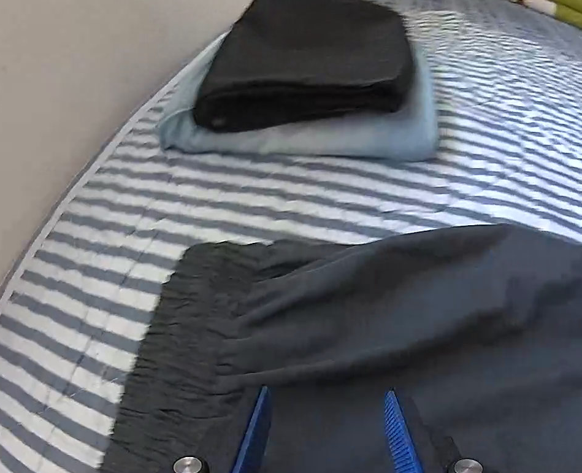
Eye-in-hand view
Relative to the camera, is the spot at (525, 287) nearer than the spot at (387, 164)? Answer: Yes
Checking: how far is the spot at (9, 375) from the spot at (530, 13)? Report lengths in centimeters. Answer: 160.9 cm
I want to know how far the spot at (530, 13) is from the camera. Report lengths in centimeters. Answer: 100.6 cm
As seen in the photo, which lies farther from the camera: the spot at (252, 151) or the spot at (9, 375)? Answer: The spot at (252, 151)
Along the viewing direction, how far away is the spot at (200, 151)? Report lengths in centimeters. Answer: 35.1 cm
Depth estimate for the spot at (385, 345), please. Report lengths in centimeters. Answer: 19.8 cm
